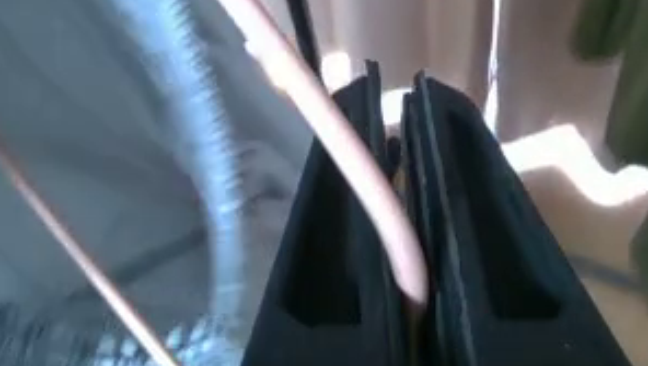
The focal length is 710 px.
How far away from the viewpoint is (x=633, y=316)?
1.079 m

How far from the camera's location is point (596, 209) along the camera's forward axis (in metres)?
1.147

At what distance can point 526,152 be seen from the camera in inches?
47.41

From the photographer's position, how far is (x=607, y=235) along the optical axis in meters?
1.128
